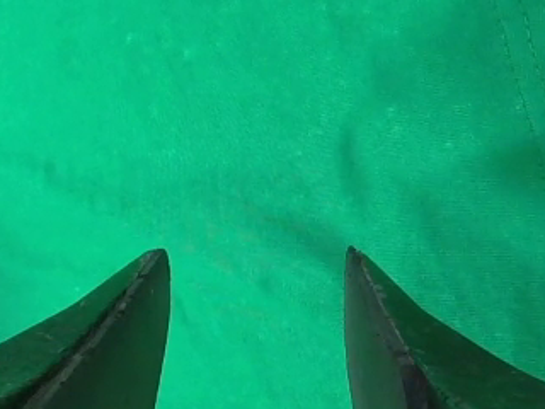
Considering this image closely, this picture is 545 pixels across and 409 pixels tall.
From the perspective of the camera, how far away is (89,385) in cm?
9.1

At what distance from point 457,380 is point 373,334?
2.3cm

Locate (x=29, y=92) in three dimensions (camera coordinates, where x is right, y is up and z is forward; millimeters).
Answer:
(-111, 51, 305)

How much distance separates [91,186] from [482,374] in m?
0.238

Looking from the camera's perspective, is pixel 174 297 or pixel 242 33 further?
pixel 174 297

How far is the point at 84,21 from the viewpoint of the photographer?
261 mm

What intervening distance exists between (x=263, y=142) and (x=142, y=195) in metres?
0.074

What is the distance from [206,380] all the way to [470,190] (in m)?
0.155

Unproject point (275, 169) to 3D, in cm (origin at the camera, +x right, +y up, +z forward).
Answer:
(0.1, 1.1, 21.8)

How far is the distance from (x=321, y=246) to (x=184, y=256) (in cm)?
7.0

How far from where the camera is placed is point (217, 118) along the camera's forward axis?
0.228 meters

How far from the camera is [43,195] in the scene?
32.6cm

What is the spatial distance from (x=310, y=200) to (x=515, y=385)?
0.137m

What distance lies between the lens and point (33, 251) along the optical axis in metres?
0.351

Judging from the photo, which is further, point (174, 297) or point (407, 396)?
point (174, 297)

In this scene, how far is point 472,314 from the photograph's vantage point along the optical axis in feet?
0.608

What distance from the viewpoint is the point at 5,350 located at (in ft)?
0.304

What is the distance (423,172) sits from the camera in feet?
0.595

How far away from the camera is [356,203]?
200 millimetres

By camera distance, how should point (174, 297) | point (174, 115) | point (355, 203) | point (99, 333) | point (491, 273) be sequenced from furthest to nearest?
1. point (174, 297)
2. point (174, 115)
3. point (355, 203)
4. point (491, 273)
5. point (99, 333)

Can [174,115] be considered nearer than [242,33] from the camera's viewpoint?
No

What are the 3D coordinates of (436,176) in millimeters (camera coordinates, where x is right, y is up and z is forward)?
(44, 8, 179)

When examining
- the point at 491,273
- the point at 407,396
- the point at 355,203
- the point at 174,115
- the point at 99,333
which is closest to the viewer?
the point at 407,396
